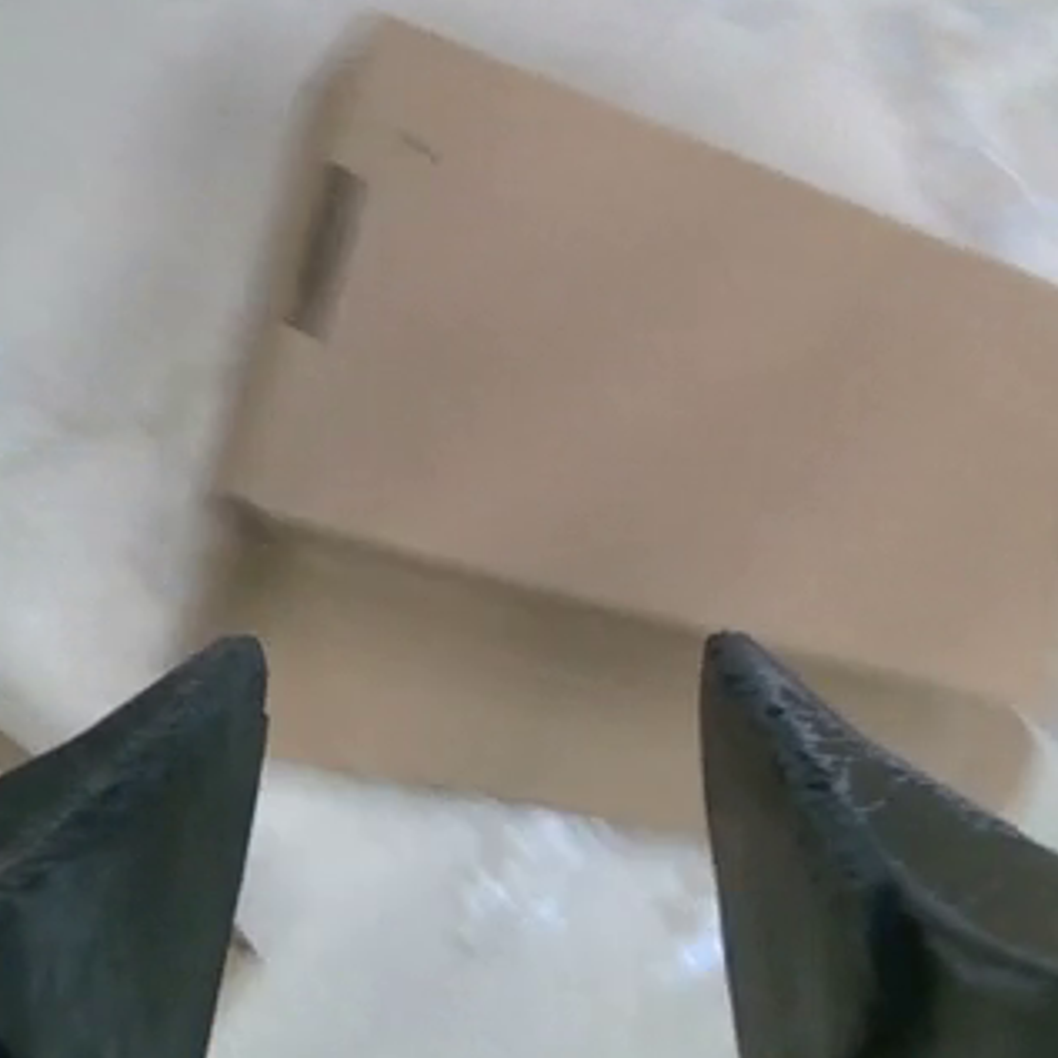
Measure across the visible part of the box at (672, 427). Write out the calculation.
Actual size ~ 14.9 cm
Edge pixels: (582, 810), (736, 157)
Size in pixels = sqrt((736 - 582)**2 + (810 - 157)**2) = 671 px
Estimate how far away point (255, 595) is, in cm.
27.1
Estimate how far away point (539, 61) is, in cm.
30.0
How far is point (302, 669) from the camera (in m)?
0.274
